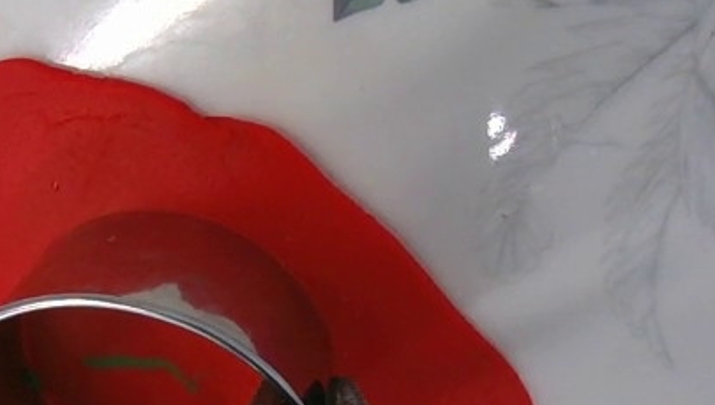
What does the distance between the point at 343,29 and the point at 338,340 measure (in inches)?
2.54

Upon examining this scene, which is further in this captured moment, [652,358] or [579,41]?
[652,358]

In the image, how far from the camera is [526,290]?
0.157 m

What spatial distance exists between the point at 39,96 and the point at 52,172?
0.050 feet

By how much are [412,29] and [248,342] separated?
0.203 ft

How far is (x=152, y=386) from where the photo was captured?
16.1 centimetres

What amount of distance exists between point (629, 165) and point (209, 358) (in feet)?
0.304

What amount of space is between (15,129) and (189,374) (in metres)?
0.060

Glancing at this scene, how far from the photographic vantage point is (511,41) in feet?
0.458

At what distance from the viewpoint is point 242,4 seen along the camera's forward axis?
139mm

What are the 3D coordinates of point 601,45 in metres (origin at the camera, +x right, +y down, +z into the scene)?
(0.043, -0.027, 0.139)

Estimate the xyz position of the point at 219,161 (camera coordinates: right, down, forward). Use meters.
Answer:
(-0.027, -0.008, 0.149)

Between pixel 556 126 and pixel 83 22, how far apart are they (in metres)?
0.089

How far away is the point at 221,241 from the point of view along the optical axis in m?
0.152

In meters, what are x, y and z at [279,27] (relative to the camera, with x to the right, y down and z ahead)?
(-0.014, -0.031, 0.141)

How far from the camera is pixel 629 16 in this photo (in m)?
0.137

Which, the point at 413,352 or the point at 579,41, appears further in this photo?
the point at 413,352

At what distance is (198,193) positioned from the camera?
15.1 centimetres

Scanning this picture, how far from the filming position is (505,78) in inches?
5.59

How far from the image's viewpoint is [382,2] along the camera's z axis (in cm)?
13.8

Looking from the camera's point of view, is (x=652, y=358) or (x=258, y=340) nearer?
(x=258, y=340)
